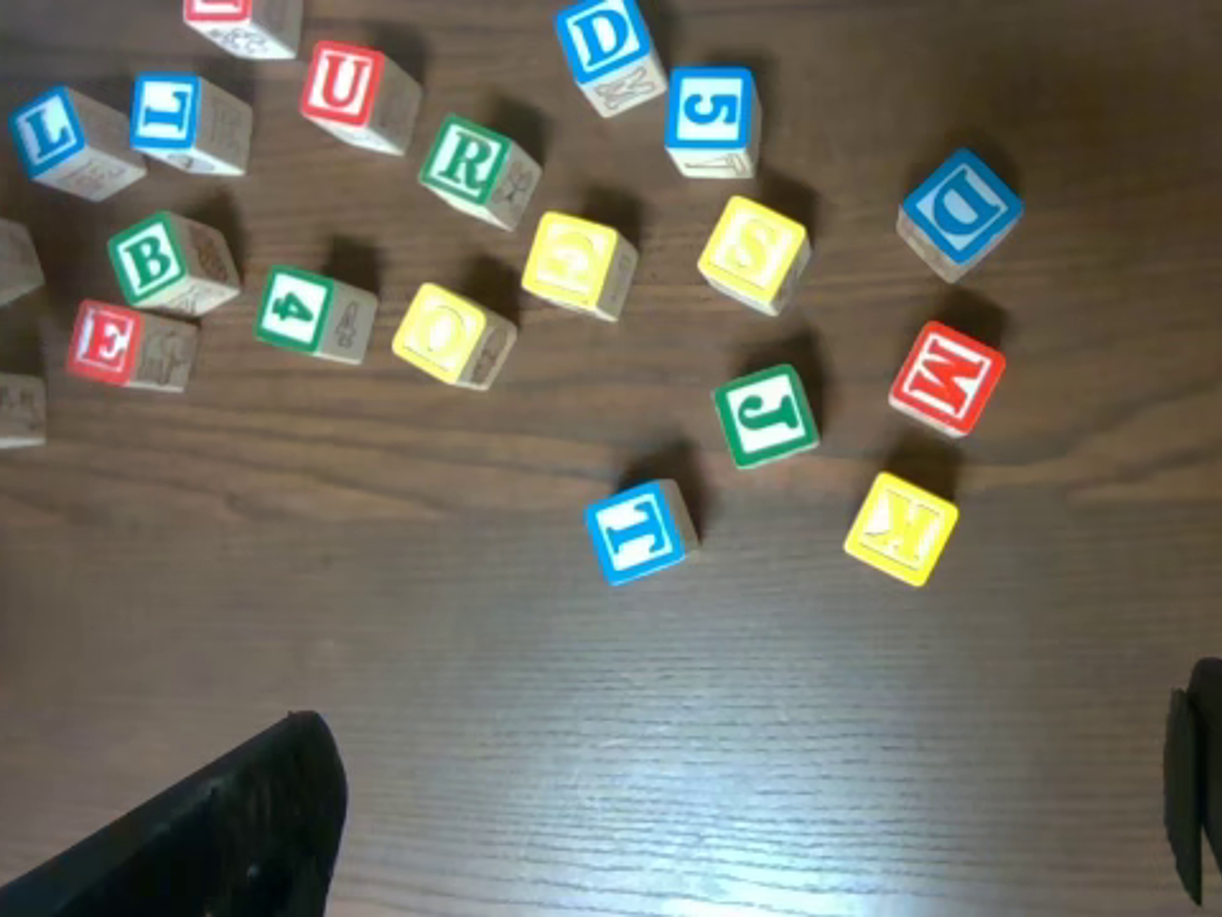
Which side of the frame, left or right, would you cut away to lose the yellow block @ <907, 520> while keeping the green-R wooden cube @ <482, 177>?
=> Right.
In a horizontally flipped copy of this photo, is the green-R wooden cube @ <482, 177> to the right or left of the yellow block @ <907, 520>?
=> Right.
